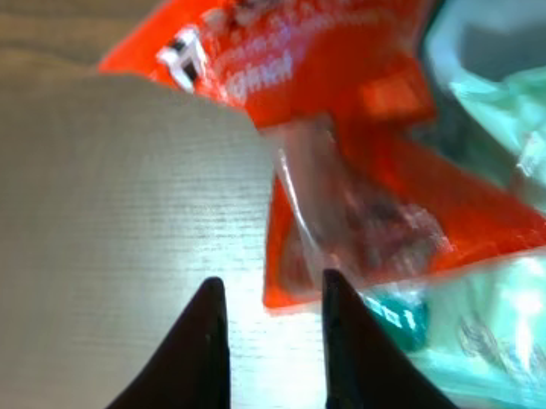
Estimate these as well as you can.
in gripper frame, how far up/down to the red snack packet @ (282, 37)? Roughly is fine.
Go 0.03 m up.
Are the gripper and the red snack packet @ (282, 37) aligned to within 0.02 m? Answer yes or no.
no
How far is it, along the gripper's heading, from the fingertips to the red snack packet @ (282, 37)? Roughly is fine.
Roughly 0.09 m ahead of the tips.
